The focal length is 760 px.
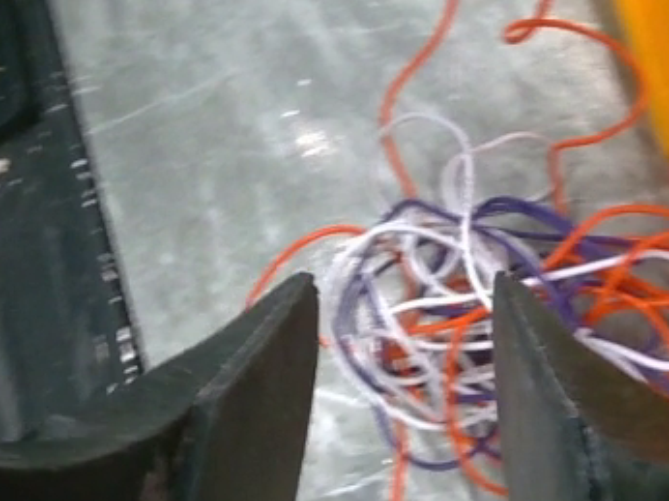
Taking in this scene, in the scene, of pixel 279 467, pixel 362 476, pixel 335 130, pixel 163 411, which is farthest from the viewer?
pixel 335 130

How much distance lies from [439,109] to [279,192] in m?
0.059

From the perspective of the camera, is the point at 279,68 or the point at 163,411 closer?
the point at 163,411

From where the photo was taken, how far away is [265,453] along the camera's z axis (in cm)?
10.5

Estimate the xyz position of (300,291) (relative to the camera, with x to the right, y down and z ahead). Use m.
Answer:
(-0.006, 0.007, 0.135)

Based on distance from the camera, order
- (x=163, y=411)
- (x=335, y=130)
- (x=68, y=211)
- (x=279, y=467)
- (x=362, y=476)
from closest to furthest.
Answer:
1. (x=163, y=411)
2. (x=279, y=467)
3. (x=362, y=476)
4. (x=335, y=130)
5. (x=68, y=211)

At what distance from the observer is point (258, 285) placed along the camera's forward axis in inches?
9.70

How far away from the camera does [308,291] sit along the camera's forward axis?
0.137 m

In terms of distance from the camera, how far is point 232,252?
0.827ft

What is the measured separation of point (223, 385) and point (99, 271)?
0.185 m

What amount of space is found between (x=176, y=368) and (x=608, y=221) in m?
0.151

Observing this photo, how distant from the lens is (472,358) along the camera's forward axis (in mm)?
199

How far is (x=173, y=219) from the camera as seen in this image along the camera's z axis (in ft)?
0.860

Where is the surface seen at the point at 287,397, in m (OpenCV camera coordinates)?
(-0.007, 0.022, 0.117)

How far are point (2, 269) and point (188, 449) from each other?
22.6cm

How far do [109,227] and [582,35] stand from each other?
0.557 feet

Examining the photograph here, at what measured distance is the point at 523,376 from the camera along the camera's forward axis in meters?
0.096

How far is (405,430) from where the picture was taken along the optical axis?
0.725 feet

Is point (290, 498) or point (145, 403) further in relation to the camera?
point (290, 498)

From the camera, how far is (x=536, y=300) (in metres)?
0.127

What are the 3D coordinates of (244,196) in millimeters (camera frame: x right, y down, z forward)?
(-29, -18, 255)

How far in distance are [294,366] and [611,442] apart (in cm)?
6.3

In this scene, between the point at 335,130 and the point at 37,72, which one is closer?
the point at 335,130
